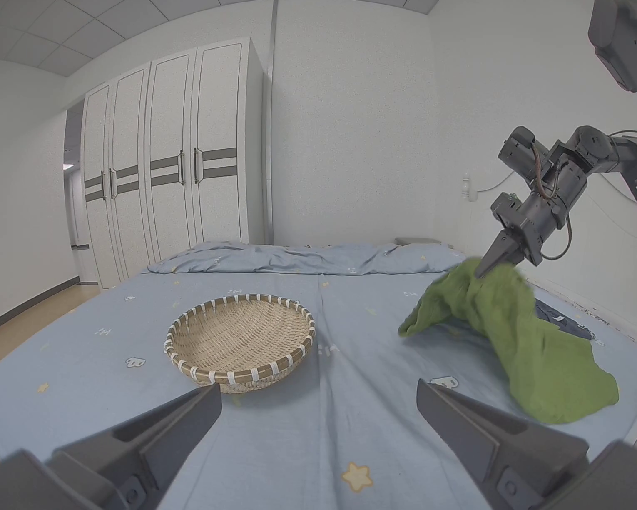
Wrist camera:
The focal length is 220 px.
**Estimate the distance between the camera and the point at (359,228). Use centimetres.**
195.5 centimeters

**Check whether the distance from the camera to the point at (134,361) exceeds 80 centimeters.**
no

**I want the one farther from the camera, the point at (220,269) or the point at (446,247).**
the point at (446,247)

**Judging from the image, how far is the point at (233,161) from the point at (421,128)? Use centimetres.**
166.4 centimeters

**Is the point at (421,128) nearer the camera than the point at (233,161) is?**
no

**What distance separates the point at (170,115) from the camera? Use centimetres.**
119.5 centimeters

